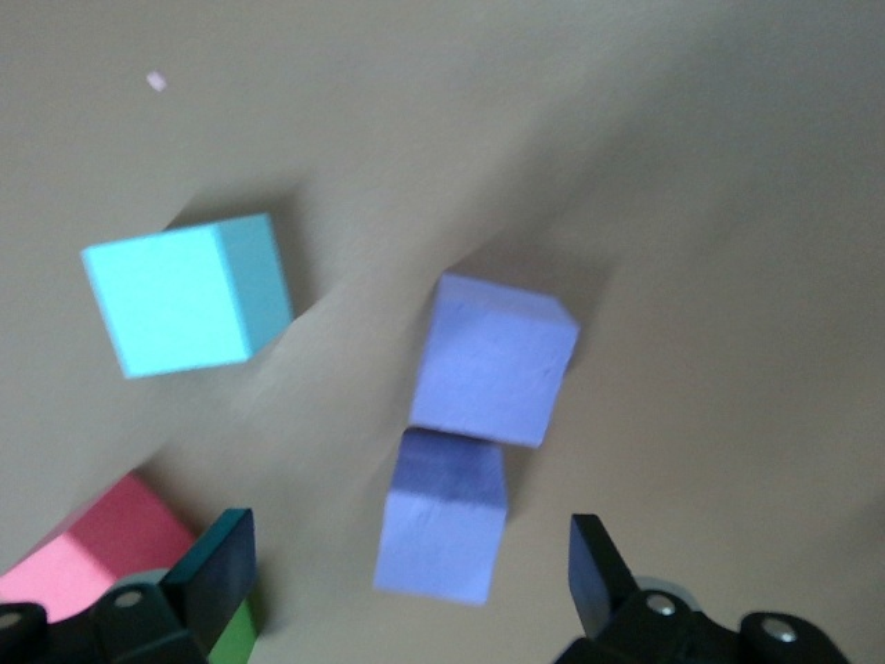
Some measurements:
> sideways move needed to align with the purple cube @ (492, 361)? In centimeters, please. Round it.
3 centimeters right
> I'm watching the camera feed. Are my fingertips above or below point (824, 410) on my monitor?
below
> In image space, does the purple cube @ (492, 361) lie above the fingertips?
yes
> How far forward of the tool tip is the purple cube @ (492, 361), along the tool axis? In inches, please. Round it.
~3 inches
